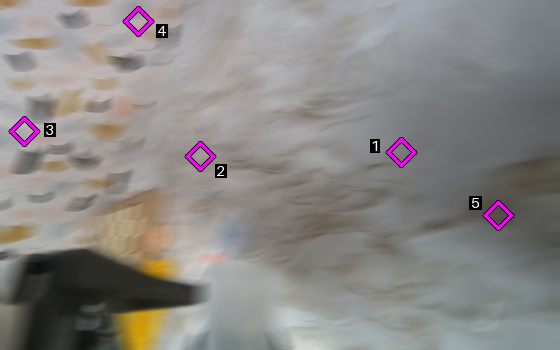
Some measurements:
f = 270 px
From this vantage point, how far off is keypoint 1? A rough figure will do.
That's 9 inches.

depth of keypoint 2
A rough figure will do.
It's about 15 inches away.

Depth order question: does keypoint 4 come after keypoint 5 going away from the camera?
yes

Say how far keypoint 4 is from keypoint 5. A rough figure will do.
They're about 27 inches apart.

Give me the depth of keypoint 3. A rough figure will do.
Around 19 inches.

